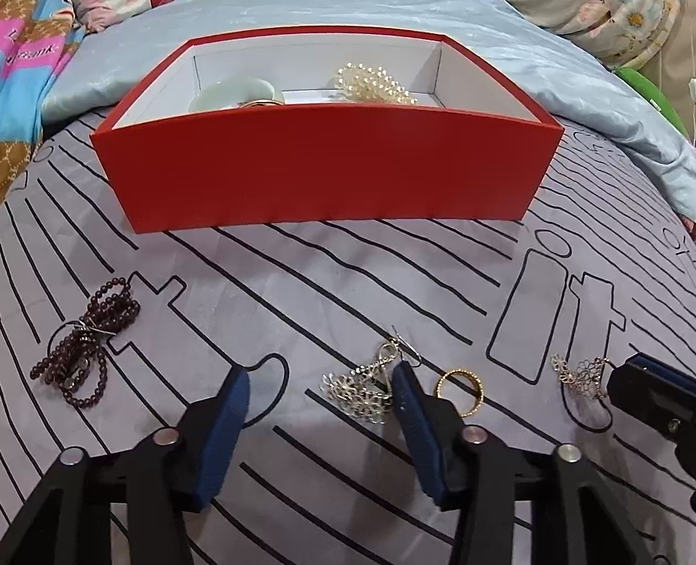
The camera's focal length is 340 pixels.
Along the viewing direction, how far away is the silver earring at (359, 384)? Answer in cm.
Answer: Roughly 12.5 centimeters
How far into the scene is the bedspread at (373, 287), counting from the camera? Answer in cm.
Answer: Roughly 15.0 centimeters
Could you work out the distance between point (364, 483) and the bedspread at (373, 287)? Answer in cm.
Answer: Roughly 8.2 centimeters
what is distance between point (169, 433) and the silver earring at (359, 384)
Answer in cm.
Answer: Roughly 7.3 centimeters
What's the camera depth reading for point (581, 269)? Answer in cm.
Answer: Roughly 16.8 centimeters
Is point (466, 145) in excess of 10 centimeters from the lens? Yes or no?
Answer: Yes
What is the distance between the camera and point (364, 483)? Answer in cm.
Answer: Roughly 10.4 centimeters
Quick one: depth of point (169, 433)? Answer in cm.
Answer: Roughly 7.1 centimeters
